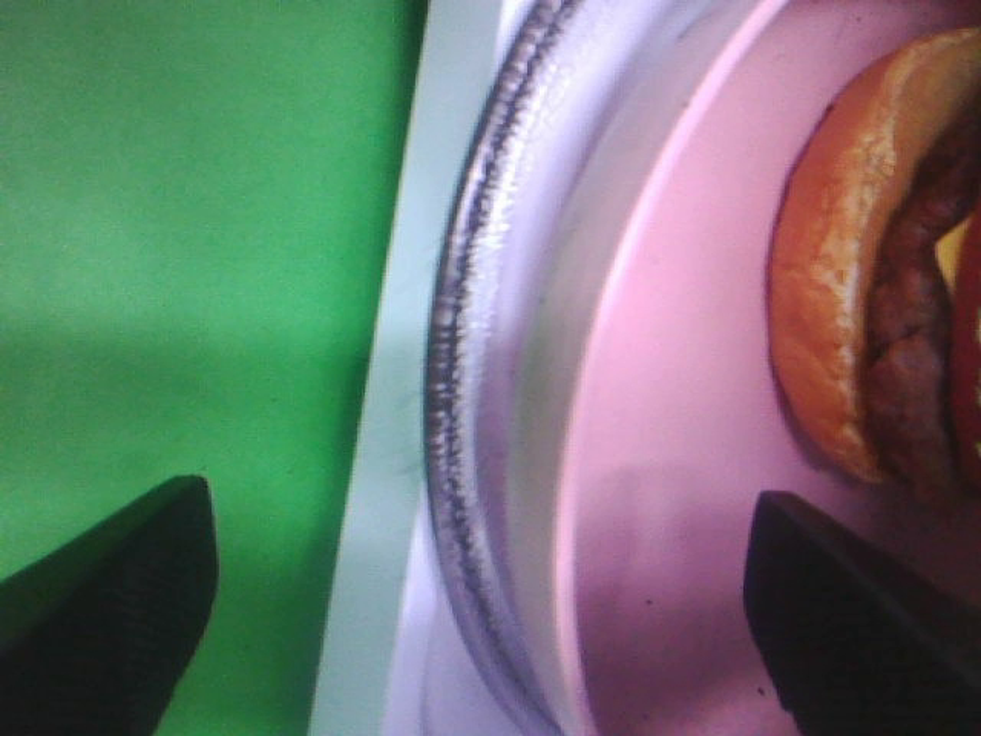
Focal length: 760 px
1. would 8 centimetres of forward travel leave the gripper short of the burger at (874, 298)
No.
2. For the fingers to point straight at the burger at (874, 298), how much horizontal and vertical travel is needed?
Right 7.6 centimetres, then up 2.6 centimetres.
